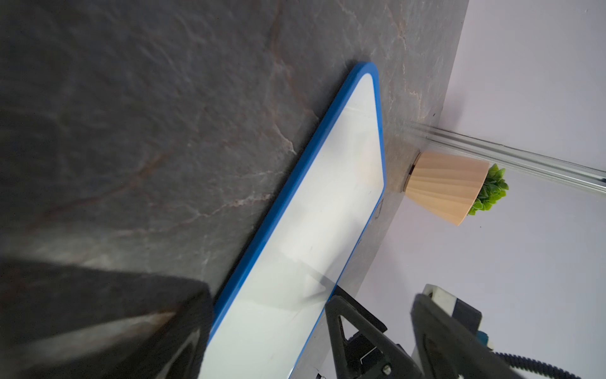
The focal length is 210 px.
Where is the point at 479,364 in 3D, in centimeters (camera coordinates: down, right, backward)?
(4.7, 4.9, -5.9)

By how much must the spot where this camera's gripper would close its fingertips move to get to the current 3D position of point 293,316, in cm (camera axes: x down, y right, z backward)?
(6.4, -1.1, -10.4)

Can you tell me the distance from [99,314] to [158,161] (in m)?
0.047

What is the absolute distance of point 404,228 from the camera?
58.7cm

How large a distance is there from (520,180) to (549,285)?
224 millimetres

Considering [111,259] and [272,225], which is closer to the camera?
[111,259]

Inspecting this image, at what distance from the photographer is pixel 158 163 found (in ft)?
0.200

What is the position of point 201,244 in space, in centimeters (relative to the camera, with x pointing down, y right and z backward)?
(2.1, -4.1, -8.4)

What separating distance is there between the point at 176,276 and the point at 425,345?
0.101 meters

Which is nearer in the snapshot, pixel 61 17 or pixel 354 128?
pixel 61 17

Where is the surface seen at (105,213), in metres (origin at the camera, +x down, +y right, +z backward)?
(0.006, -0.052, -0.055)

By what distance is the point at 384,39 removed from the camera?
14.2cm

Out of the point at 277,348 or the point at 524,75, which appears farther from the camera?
the point at 524,75

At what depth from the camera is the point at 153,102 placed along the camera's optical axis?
55 mm

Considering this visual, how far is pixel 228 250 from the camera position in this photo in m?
0.098

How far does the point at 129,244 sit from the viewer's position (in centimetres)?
6.3

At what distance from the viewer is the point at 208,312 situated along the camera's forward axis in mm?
94

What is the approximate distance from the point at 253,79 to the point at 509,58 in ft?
1.560

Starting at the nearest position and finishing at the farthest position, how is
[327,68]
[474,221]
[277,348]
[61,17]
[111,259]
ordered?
1. [61,17]
2. [111,259]
3. [327,68]
4. [277,348]
5. [474,221]

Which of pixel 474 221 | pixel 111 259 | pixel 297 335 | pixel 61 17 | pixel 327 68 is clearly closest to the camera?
pixel 61 17

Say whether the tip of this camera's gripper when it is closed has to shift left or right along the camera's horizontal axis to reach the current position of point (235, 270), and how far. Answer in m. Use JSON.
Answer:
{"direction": "left", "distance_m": 0.035}

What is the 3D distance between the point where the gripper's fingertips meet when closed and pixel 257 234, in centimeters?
4.0

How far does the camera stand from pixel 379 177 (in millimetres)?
255

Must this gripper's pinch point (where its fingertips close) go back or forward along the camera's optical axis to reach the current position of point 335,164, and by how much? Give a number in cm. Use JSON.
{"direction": "forward", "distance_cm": 5.2}

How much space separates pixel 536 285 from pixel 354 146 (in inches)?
24.28

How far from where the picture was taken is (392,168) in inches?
12.35

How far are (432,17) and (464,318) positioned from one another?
0.844 ft
